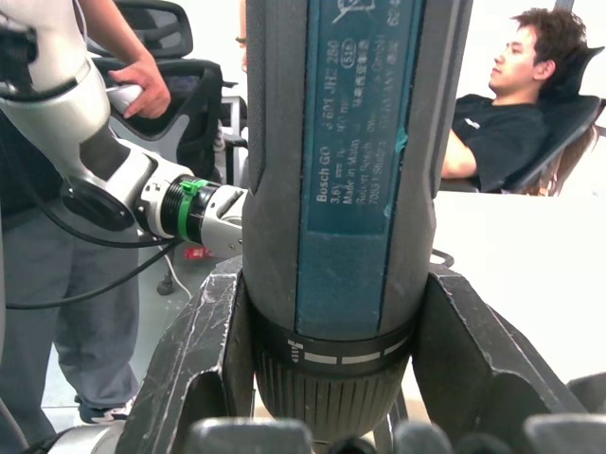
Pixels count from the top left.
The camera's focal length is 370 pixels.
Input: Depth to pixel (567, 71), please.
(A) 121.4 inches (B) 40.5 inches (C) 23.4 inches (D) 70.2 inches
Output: (B) 40.5 inches
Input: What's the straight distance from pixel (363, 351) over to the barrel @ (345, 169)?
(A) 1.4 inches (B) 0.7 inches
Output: (A) 1.4 inches
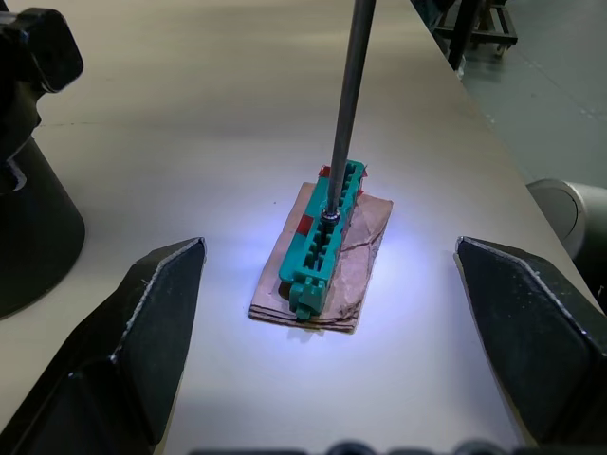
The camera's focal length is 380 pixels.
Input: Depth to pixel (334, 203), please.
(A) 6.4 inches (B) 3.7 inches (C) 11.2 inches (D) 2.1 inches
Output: (B) 3.7 inches
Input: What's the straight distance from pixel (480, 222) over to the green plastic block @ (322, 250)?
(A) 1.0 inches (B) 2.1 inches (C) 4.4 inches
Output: (B) 2.1 inches
